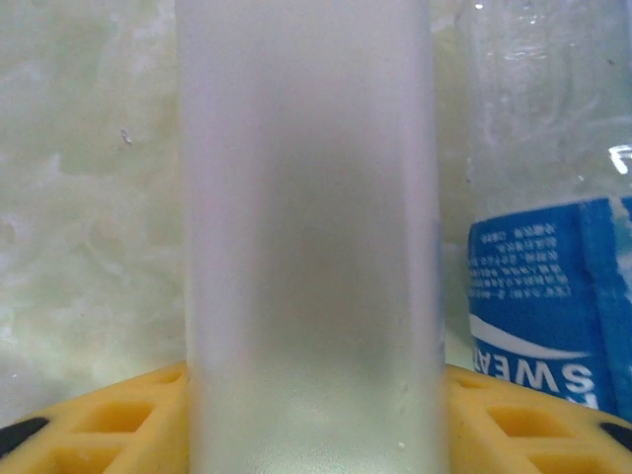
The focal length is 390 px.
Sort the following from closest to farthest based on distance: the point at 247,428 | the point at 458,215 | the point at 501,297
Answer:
the point at 247,428, the point at 501,297, the point at 458,215

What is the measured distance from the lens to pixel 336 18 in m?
0.080

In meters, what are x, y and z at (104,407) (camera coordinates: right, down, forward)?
(-0.040, 0.032, 0.072)

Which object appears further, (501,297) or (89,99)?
(89,99)

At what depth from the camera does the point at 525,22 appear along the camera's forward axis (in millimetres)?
134

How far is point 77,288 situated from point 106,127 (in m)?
0.055

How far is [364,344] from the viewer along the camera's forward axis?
74 millimetres

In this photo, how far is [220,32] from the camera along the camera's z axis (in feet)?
0.261

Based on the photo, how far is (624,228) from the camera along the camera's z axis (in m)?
0.074

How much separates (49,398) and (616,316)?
0.156 meters

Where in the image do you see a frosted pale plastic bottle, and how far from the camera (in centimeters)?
(311, 217), 7.7 centimeters

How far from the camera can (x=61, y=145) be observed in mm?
131

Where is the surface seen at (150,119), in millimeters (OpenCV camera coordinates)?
(-57, -40, 133)

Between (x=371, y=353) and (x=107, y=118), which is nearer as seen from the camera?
(x=371, y=353)

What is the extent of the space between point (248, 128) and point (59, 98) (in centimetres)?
9.6

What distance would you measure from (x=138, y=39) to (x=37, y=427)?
0.125 meters

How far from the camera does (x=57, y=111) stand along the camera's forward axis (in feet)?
0.435

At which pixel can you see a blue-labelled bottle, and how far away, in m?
[553, 296], 0.083 m

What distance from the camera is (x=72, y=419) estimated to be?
67 millimetres
